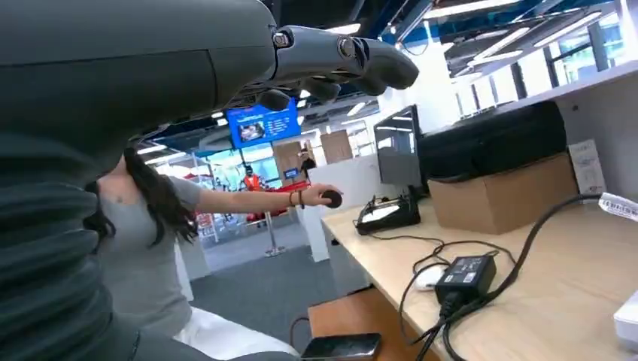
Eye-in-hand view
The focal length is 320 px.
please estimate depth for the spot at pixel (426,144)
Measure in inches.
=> 31.7 in
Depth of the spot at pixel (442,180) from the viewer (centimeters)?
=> 78.5 cm
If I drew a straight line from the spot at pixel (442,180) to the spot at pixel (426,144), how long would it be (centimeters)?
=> 9.8 cm
